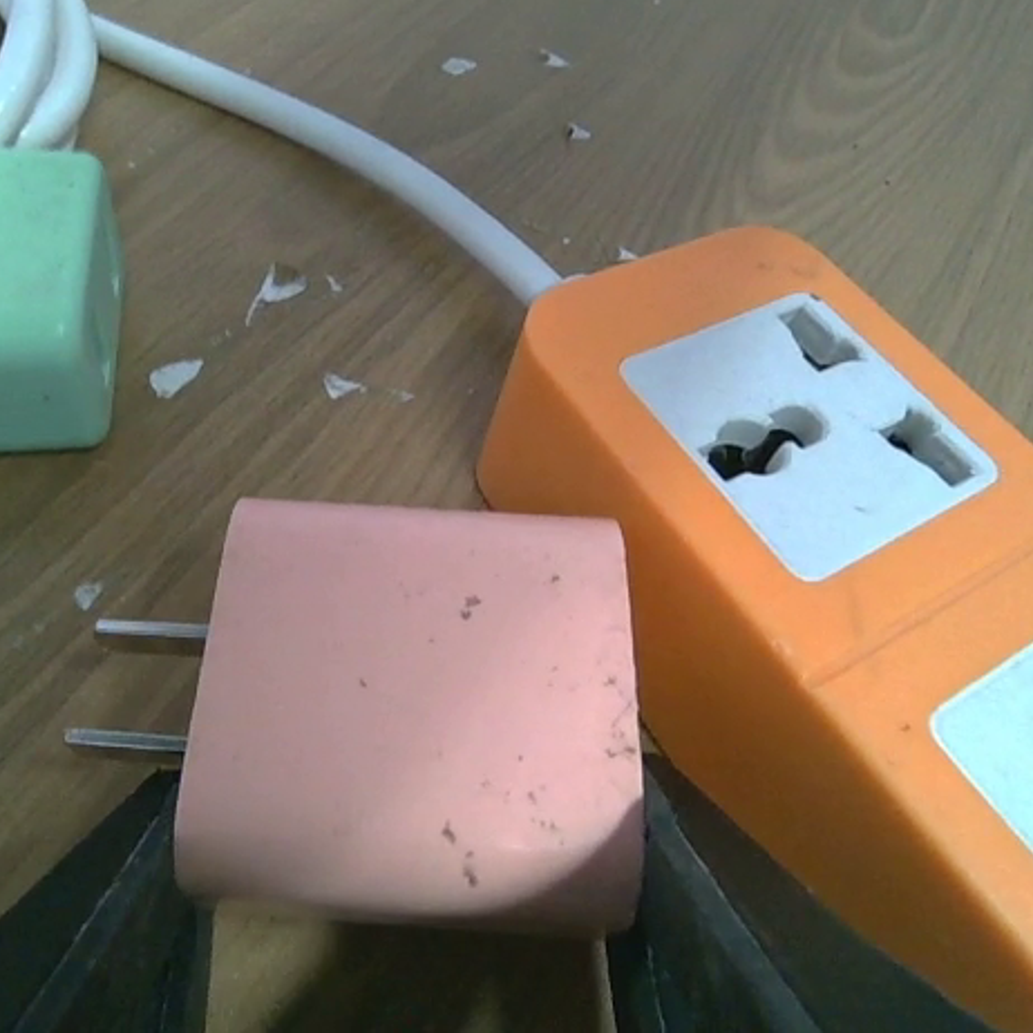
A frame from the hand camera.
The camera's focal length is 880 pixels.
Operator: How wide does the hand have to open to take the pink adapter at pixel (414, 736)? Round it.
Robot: 4 cm
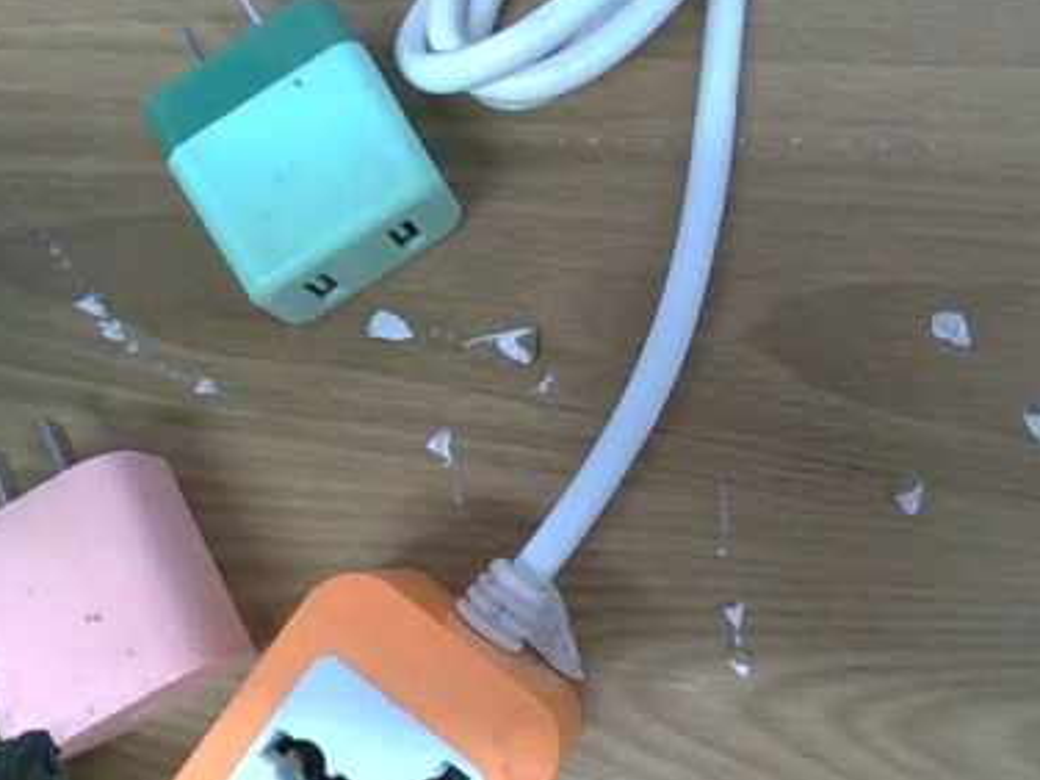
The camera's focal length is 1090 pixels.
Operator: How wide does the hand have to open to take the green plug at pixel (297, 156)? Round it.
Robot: 4 cm
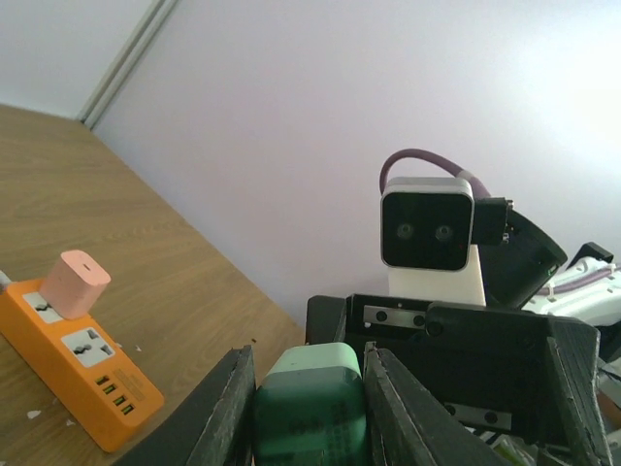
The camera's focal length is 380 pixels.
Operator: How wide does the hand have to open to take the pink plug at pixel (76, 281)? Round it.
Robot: 4 cm
